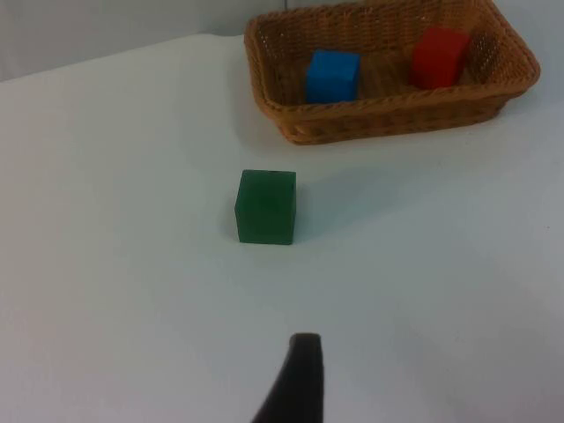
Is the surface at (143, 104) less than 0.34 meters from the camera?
no
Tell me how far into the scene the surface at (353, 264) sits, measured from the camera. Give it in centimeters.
48.3 centimeters
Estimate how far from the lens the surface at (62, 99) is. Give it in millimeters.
657 millimeters
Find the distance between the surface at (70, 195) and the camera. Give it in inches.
21.7 inches
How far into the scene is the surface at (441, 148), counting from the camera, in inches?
22.7 inches
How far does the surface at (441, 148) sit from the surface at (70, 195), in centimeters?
38.8 centimeters
